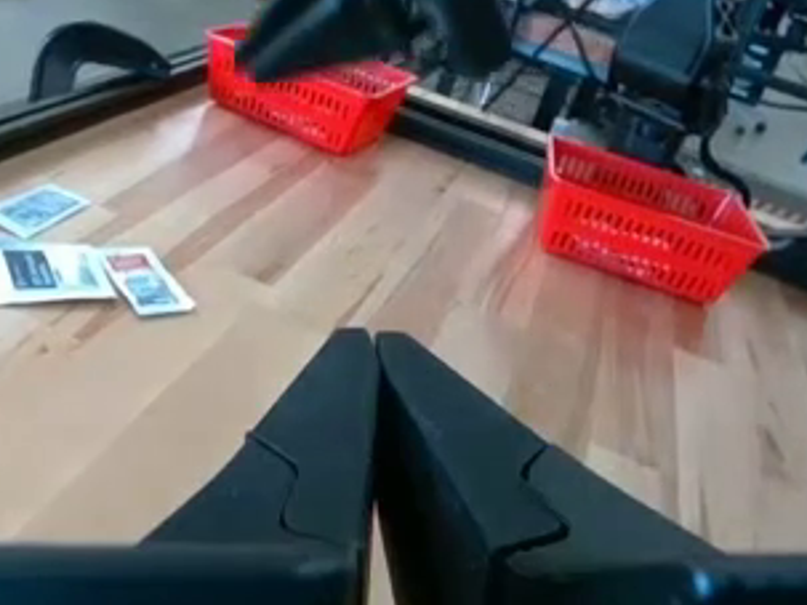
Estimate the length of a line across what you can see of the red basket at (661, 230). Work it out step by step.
Physical size: about 14.4 cm
Edges: (544, 192), (754, 260)
Size in pixels = sqrt((754 - 544)^2 + (260 - 192)^2) = 221 px
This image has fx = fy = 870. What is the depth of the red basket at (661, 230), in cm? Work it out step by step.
Distance = focal length * physical size / size in pixels = 870 * 14.4 / 221 = 56.7 cm
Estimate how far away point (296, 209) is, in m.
0.557
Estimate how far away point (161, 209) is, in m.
0.507
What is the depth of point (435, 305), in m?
0.488
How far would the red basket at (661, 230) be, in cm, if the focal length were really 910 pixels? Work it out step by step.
Distance = focal length * physical size / size in pixels = 910 * 14.4 / 221 = 59.3 cm
